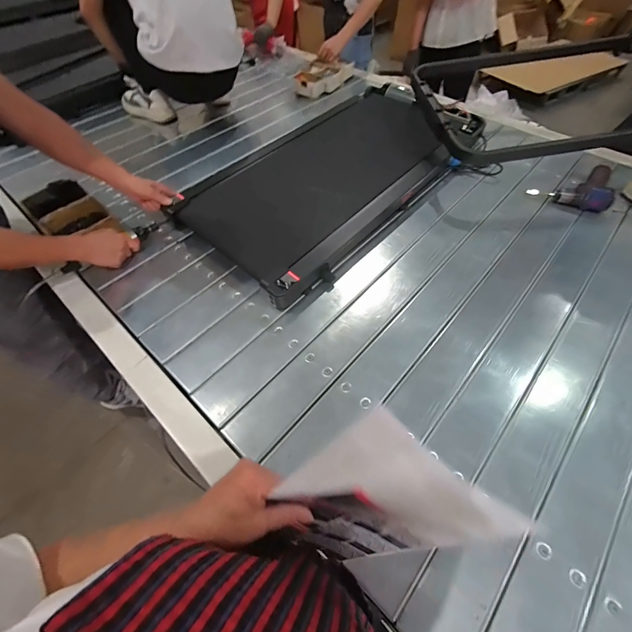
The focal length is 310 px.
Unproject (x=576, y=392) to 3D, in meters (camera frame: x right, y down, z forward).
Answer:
(0.533, 0.156, 0.641)

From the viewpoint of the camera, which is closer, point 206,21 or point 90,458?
point 206,21

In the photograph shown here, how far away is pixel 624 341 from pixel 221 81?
66.49 inches

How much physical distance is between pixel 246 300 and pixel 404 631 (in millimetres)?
659

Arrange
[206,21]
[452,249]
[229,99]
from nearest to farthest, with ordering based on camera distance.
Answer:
[452,249], [206,21], [229,99]

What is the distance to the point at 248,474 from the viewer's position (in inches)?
11.32

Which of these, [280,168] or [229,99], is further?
[229,99]

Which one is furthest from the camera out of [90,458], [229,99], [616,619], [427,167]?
[229,99]

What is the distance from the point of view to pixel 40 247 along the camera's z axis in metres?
0.709

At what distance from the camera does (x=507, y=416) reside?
611 millimetres

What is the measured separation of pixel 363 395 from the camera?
634mm

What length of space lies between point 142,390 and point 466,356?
694mm

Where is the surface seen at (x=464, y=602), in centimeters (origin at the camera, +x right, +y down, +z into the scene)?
(22.4, 43.2, 47.2)

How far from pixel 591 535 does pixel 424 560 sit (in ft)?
0.929

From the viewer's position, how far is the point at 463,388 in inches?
25.27

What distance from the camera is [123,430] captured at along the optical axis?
1.288m

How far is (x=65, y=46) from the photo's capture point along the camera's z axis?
1933mm

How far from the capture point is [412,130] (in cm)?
117.1

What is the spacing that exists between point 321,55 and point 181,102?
0.706m

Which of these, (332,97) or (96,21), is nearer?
(96,21)

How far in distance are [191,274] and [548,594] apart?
93.4cm

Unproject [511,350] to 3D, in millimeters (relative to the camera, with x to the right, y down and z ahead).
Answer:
(432, 75, 692)

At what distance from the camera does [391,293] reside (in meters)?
0.791
